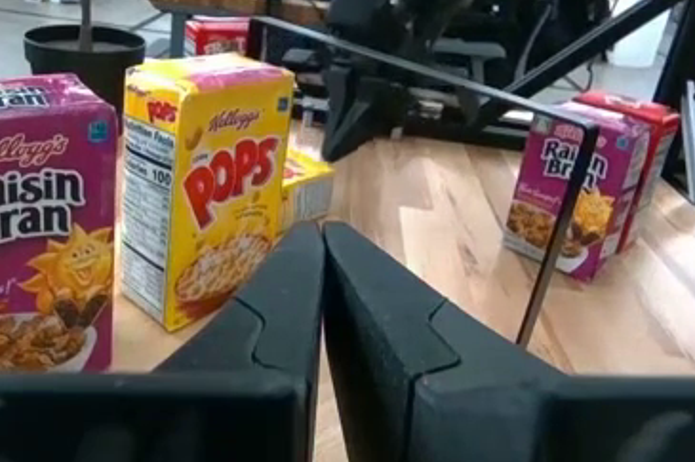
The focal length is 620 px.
1. Assuming x increases rightward, does the pink box at <2, 145> have a smaller x-coordinate than the image's centre pixel?
Yes.
2. To centre the pink box at <2, 145> in view, should the wrist camera pan right or left?
Left.
3. To slide the yellow cereal box at <204, 103> to the nearest side edge of the photo, which way should it move, right or left?
Left.
